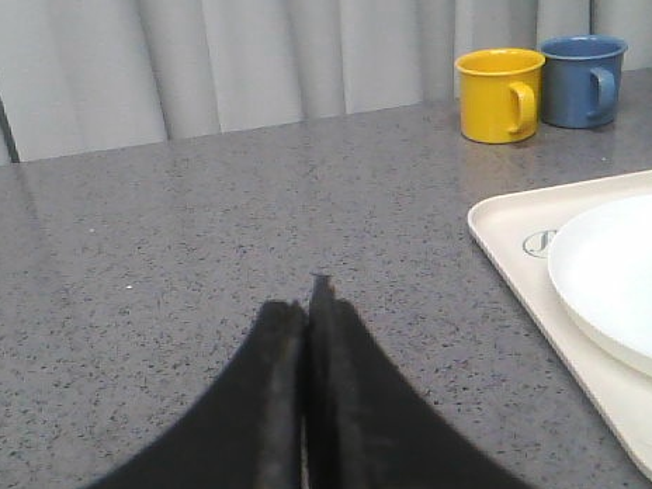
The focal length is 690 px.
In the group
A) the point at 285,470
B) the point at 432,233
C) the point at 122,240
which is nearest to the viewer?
the point at 285,470

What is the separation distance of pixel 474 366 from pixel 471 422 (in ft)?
0.133

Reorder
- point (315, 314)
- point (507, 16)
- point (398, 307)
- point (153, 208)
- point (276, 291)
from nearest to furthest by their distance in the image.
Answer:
point (315, 314)
point (398, 307)
point (276, 291)
point (153, 208)
point (507, 16)

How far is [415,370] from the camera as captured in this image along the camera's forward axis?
14.70 inches

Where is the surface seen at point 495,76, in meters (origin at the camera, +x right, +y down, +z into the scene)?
(0.146, -0.145, 0.590)

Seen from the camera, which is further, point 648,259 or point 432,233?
point 432,233

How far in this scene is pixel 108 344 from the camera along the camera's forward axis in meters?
0.421

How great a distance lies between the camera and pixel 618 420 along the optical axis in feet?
1.033

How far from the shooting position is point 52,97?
2.233 feet

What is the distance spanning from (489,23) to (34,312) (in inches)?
20.82

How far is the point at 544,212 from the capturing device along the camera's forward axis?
0.500 meters

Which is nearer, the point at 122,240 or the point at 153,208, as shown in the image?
the point at 122,240

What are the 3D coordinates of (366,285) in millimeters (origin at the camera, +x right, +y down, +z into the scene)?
(26, 27, 448)

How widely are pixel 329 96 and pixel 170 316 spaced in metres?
0.382

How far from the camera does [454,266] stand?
0.457 m

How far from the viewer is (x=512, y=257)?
1.490 feet

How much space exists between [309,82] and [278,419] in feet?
2.235

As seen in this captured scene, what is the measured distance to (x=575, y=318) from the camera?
373 millimetres

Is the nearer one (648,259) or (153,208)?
(648,259)

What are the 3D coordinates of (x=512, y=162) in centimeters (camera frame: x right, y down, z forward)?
(15.9, -7.0, 59.0)

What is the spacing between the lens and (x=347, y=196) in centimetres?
56.6

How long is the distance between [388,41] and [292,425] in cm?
67.5

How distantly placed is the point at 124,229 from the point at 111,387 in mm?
194
